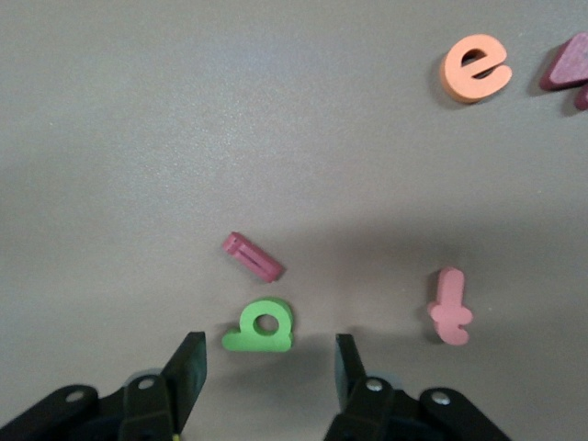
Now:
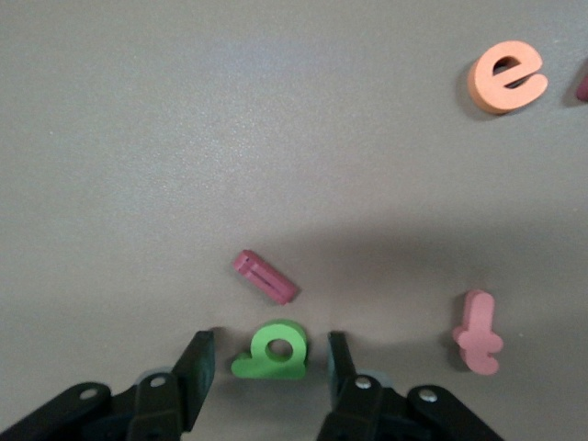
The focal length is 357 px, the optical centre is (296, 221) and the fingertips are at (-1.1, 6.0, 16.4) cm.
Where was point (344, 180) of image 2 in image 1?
[326, 166]
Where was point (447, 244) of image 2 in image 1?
[422, 226]
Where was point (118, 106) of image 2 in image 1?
[114, 98]
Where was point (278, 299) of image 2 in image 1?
[265, 278]
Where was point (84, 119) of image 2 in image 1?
[82, 111]
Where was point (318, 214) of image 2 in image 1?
[301, 198]
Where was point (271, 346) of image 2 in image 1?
[258, 321]
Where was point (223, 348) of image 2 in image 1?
[214, 324]
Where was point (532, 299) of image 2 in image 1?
[500, 276]
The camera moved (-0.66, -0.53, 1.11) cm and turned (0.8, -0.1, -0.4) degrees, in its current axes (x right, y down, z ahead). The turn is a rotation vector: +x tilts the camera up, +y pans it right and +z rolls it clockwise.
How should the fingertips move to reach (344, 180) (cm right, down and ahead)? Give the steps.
Match in image 1: (326, 166)
Lens distortion: small
With the camera's turn undone = (326, 166) rotated by (-0.8, 0.1, 0.4) degrees = (327, 171)
Parallax in x = 327 - 344 = -17 px
Pixels from centre = 327 - 296 = 31 px
Depth = (focal length * move right - pixels from centre * move ahead) / parallax = (357 * (-0.66) - 31 * 1.11) / (-17) = (-235.62 - 34.41) / (-17) = -270.03 / (-17) = 15.9 cm
Right of the camera = (x - centre x) * depth / focal length = (344 - 296) * 15.9 / 357 = 2.1 cm
Down from the camera = (y - centre y) * depth / focal length = (180 - 221) * 15.9 / 357 = -1.8 cm
Offset = (right, down, depth) - fingertips = (2.1, -1.8, 15.9) - (-1.1, 6.0, 16.4) = (3.2, -7.8, -0.5) cm
Would the fingertips close on that exact spot? no
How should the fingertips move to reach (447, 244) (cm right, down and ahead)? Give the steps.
Match in image 1: (422, 226)
Lens distortion: small
With the camera's turn undone = (422, 226) rotated by (-0.8, 0.1, 0.4) degrees = (423, 232)
Parallax in x = 423 - 447 = -24 px
Pixels from centre = 423 - 296 = 127 px
Depth = (focal length * move right - pixels from centre * move ahead) / parallax = (357 * (-0.66) - 127 * 1.11) / (-24) = (-235.62 - 140.97) / (-24) = -376.59 / (-24) = 15.7 cm
Right of the camera = (x - centre x) * depth / focal length = (447 - 296) * 15.7 / 357 = 6.6 cm
Down from the camera = (y - centre y) * depth / focal length = (244 - 221) * 15.7 / 357 = 1.0 cm
Offset = (right, down, depth) - fingertips = (6.6, 1.0, 15.7) - (-1.1, 6.0, 16.4) = (7.7, -5.0, -0.7) cm
Would the fingertips close on that exact spot? no
